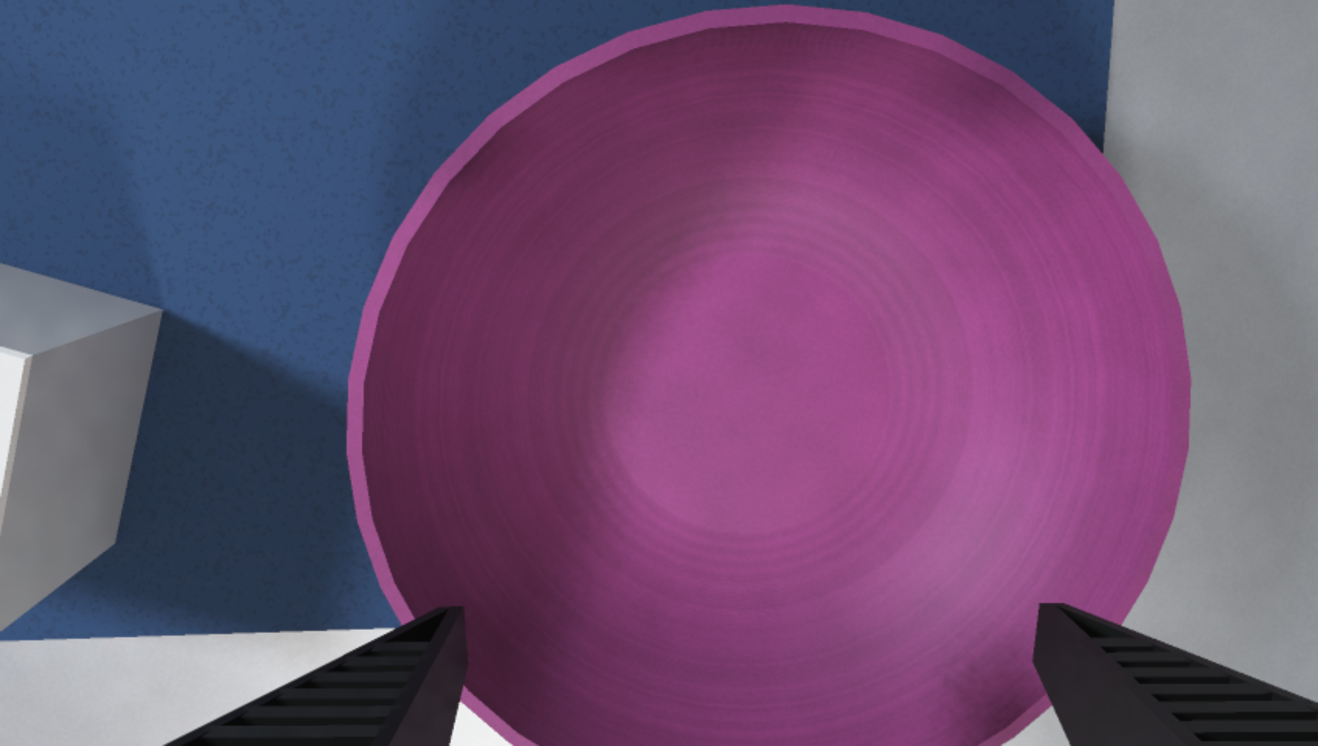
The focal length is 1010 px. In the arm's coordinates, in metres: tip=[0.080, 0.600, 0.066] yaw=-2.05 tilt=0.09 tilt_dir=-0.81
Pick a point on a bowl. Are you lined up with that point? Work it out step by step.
Bowl: pixel (768, 390)
Where the gripper would land: (699, 424)
Gap right in the image ≈ 0.017 m
Gap up in the image ≈ 0.009 m
Image right, in the arm's axes = (cos(yaw), sin(yaw)) = (cos(-2.05), sin(-2.05)) = (-0.461, -0.887)
Image up, in the arm's axes = (-sin(yaw), cos(yaw)) = (0.887, -0.461)
Move = gap right × image right + gap up × image up = 0.017 × (-0.461, -0.887) + 0.009 × (0.887, -0.461) = (0.000, -0.019) m
Target = tip + move = (0.080, 0.600) + (0.000, -0.019) = (0.080, 0.581) m
Length of the move = √(0.000² + (-0.019)²) = 0.019 m
Lined up (within 0.02 m)? 0.019 < 0.02, so yes
